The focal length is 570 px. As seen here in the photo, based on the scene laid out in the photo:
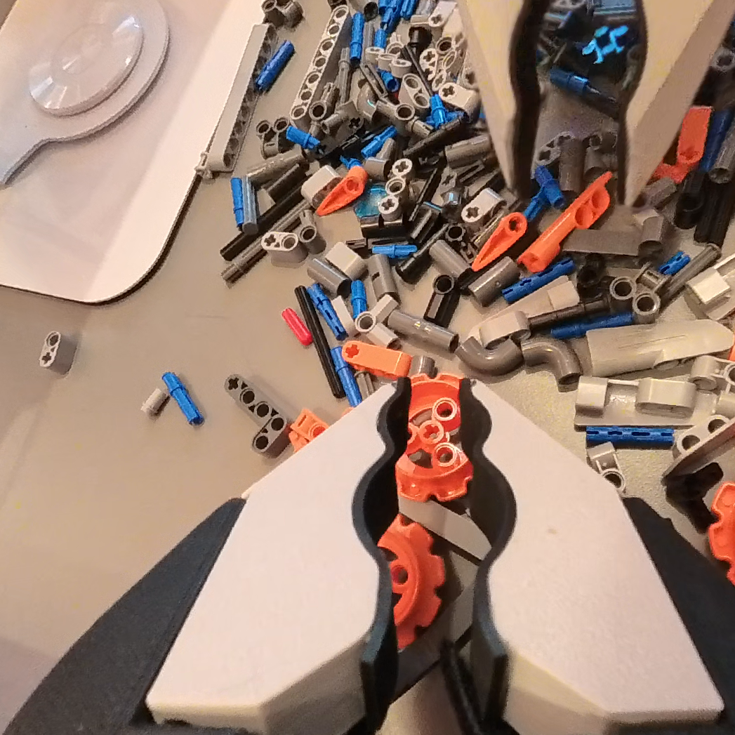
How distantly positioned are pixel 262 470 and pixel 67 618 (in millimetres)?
87

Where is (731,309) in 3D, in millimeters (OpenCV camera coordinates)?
(104, -16, 152)

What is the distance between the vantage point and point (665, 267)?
0.16 m

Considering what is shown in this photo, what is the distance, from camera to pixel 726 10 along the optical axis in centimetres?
12.9

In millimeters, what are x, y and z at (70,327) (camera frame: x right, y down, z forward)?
(-120, -13, 257)

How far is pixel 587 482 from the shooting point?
0.09 m

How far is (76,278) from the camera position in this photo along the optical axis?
26.2cm

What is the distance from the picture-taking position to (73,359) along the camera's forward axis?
0.818 feet

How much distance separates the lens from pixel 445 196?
0.644ft

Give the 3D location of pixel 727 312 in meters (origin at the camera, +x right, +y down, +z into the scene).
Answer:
(0.103, -0.015, 0.152)

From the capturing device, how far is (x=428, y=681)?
5.83 inches

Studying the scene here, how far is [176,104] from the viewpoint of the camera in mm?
281

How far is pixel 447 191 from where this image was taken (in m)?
0.20
